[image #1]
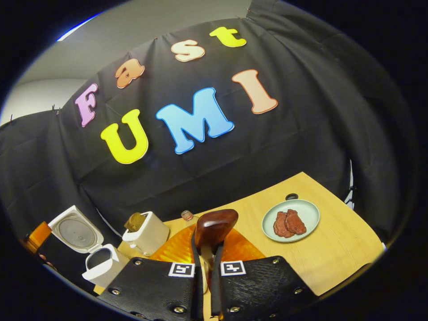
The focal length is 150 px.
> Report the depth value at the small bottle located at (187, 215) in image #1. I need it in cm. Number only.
39.4
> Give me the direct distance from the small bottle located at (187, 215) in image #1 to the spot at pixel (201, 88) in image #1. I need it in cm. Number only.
71.0
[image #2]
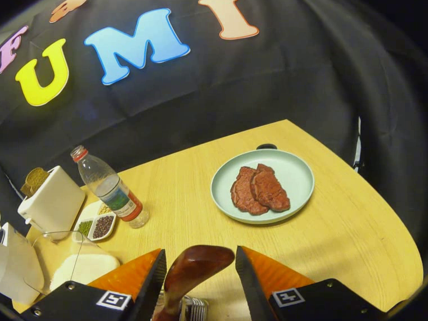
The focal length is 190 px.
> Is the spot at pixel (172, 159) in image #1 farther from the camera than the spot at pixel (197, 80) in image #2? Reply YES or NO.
YES.
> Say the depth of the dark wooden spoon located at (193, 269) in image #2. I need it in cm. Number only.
8.8
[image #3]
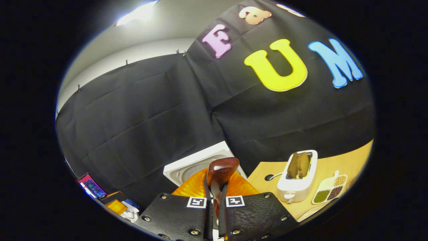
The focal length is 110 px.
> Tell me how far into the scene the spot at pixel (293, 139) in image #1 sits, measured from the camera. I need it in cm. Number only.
71.1
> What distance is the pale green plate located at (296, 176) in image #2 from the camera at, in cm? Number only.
32.7
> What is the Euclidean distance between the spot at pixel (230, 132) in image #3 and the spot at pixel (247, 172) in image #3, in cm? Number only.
45.0
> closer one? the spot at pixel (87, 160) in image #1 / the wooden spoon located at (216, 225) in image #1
wooden spoon located at (216, 225) in image #1
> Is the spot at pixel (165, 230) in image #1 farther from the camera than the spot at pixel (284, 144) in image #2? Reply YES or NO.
YES.
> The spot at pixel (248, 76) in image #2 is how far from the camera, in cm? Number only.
59.7
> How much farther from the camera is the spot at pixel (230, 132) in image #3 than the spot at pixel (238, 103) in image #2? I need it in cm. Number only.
16.4
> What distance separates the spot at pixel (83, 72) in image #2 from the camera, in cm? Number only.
48.7
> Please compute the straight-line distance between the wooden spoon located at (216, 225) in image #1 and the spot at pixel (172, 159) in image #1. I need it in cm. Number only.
73.6
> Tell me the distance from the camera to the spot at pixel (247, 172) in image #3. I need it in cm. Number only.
82.6
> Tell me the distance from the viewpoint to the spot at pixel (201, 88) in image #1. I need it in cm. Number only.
70.3
